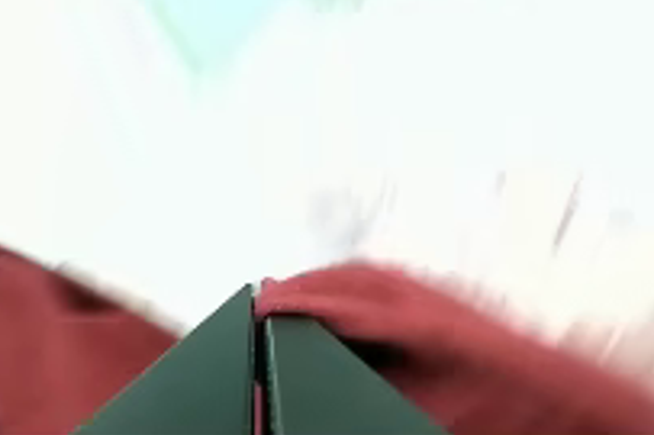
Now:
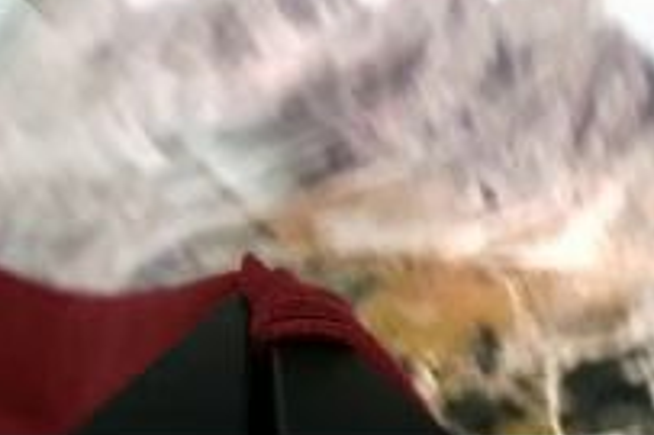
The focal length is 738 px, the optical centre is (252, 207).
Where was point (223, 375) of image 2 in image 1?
on the gripper
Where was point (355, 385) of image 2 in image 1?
on the gripper
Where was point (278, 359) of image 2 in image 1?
on the gripper
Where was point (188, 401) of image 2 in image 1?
on the gripper
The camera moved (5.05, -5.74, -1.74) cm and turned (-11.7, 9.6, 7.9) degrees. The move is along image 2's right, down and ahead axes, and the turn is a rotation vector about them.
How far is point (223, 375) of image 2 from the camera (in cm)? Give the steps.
In image 1: it moves with the camera, so can't triangulate
Estimated depth ≈ 11.8 cm
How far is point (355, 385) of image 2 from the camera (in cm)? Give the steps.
In image 1: it moves with the camera, so can't triangulate
Estimated depth ≈ 11.5 cm
